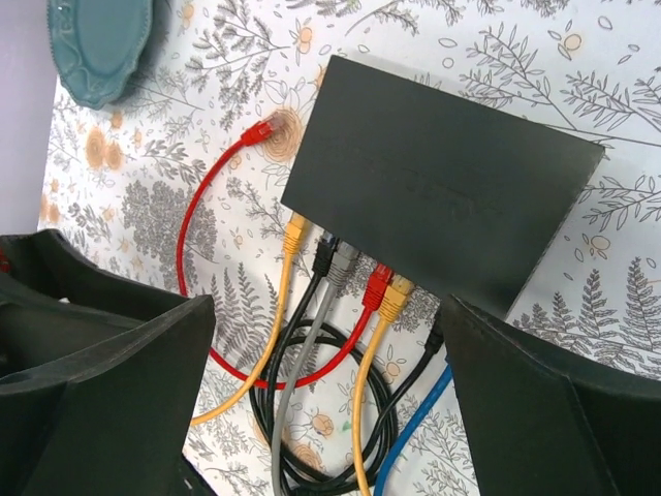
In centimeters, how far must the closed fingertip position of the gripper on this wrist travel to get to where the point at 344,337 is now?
14.2

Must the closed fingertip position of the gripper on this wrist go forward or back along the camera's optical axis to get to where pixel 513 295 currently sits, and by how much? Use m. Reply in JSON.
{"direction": "forward", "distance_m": 0.049}

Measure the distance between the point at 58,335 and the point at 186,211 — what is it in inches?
7.99

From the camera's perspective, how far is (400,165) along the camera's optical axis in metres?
0.226

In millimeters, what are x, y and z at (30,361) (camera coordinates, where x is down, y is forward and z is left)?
(51, 188, 141)

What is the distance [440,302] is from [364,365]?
0.064 meters

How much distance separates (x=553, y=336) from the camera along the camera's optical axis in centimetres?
21.4

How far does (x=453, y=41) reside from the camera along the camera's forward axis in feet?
0.753

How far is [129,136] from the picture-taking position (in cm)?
42.0

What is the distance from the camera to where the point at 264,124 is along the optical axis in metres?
0.295

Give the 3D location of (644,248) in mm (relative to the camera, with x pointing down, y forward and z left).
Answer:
(-2, 189, -148)

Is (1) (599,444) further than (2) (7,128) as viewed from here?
No

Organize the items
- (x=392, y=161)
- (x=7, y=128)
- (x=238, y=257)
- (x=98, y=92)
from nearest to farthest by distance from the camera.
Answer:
1. (x=392, y=161)
2. (x=238, y=257)
3. (x=98, y=92)
4. (x=7, y=128)

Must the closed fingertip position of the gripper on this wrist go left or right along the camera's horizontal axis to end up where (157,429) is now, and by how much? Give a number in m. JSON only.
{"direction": "left", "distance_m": 0.042}

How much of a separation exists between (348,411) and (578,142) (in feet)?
0.729

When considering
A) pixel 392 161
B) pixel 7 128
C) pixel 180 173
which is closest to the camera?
pixel 392 161

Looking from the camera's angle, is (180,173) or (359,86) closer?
(359,86)

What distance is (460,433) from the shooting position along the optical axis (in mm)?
247

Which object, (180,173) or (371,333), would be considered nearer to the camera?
(371,333)

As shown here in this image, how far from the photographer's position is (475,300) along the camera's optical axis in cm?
20.9

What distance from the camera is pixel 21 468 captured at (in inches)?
2.40

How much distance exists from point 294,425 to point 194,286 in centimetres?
15.5

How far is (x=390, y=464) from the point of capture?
255mm

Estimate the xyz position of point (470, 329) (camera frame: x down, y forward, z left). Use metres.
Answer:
(0.023, 0.120, -0.041)

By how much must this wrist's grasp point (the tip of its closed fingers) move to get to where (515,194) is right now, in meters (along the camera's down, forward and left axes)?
(-0.047, 0.045, -0.090)

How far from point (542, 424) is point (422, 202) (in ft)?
0.507

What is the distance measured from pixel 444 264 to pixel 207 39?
280mm
